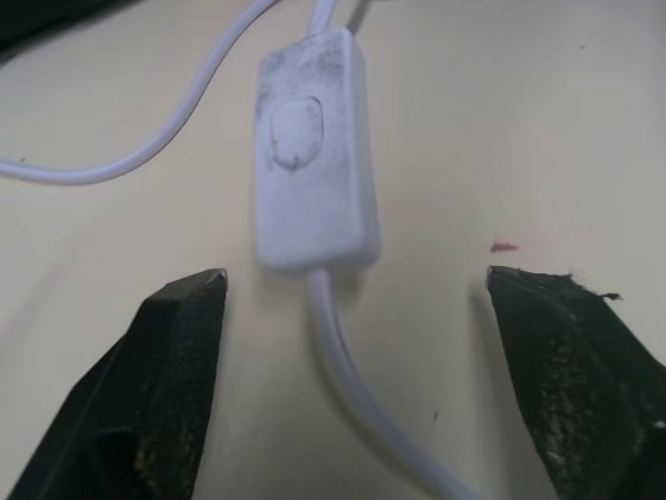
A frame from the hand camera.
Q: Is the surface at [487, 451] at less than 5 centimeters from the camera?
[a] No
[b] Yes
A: [a] No
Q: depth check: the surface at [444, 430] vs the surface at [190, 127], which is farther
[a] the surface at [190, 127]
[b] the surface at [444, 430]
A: [a] the surface at [190, 127]
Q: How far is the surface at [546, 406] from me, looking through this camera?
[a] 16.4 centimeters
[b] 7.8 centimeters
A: [b] 7.8 centimeters
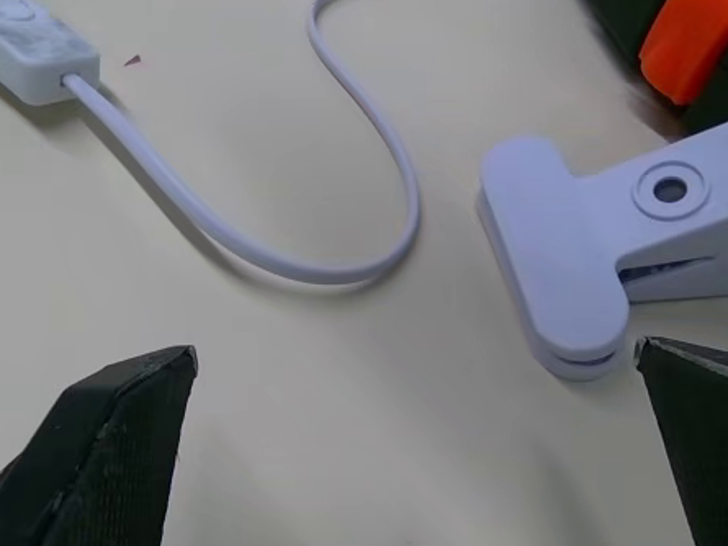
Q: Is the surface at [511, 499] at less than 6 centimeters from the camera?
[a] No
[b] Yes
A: [a] No
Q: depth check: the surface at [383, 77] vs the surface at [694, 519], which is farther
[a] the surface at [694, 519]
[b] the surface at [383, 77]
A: [b] the surface at [383, 77]
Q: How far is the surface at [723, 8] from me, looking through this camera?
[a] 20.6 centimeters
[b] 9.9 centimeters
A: [a] 20.6 centimeters
